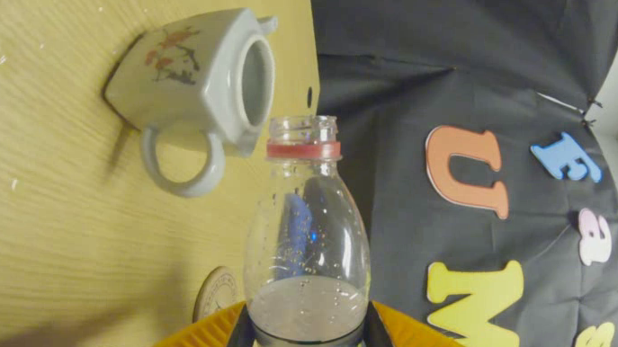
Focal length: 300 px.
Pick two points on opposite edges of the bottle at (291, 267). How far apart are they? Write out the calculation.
Real size ≈ 4.9 cm
Edge pixels: (245, 267), (368, 267)
Size in the image = 368 - 245 = 123 px
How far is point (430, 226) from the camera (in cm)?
65.8
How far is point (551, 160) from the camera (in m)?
0.69
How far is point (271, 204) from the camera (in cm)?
11.0
